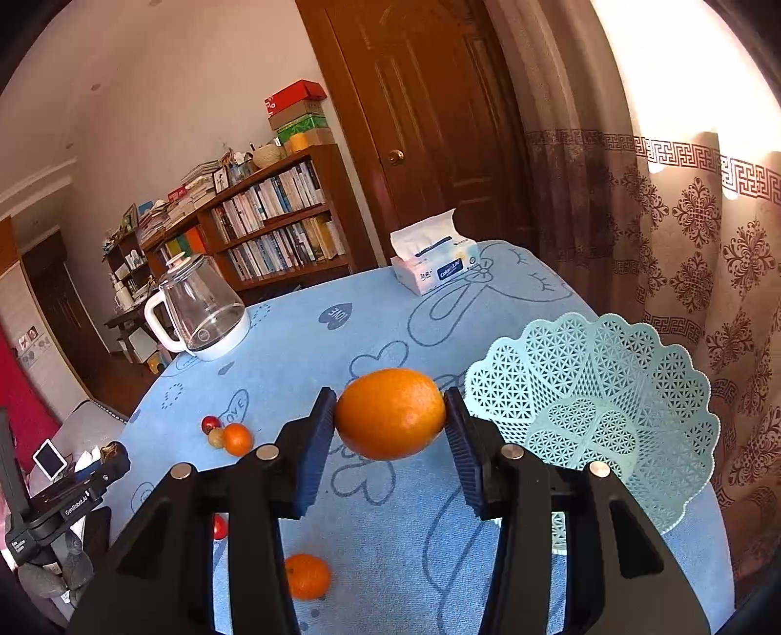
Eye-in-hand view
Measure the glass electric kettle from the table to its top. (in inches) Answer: I'd say 7.1 inches.
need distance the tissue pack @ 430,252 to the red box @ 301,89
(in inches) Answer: About 43.3 inches, straight-line.
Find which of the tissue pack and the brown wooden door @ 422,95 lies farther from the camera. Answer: The brown wooden door is further.
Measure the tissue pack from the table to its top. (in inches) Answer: Its top is 3.2 inches up.
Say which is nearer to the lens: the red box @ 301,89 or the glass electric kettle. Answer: The glass electric kettle.
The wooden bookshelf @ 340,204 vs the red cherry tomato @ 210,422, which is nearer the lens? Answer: The red cherry tomato is closest.
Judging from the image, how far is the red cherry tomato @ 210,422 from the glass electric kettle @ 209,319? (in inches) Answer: Close to 9.3 inches.
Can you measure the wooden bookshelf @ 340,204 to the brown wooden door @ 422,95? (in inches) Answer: Around 24.6 inches, point to point.
